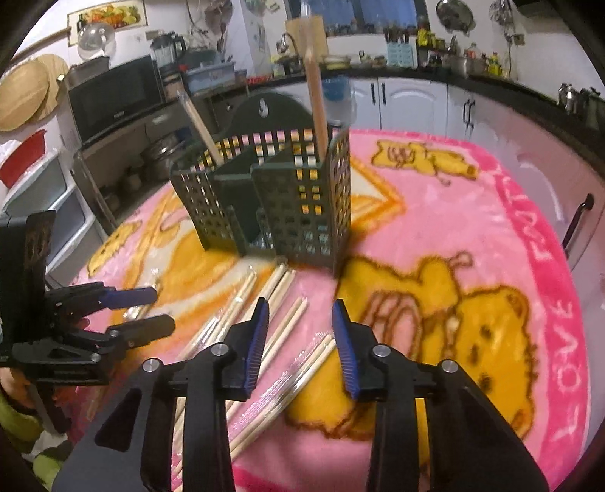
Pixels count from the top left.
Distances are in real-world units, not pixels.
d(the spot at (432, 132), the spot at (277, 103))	1317 millimeters.
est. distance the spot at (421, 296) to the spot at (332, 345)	90 millimeters.
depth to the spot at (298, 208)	185 millimeters.
